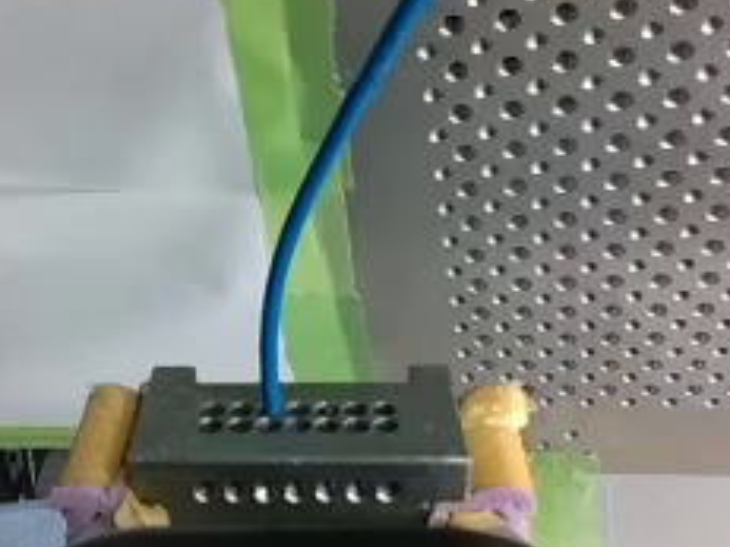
- the surface at (x=494, y=207) depth (from camera): 42.1 cm
- the surface at (x=507, y=358) or the surface at (x=425, y=17) farther away: the surface at (x=507, y=358)
- the surface at (x=595, y=226) depth (from camera): 42.1 cm
- nearer item, the surface at (x=516, y=311) vs the surface at (x=26, y=428): the surface at (x=516, y=311)
- estimated depth of the surface at (x=371, y=165): 40.8 cm
- estimated 3D distance, the surface at (x=516, y=311) to the surface at (x=507, y=358): 3.4 cm
- 3D distance between the surface at (x=494, y=207) and the surface at (x=595, y=226): 4.4 cm
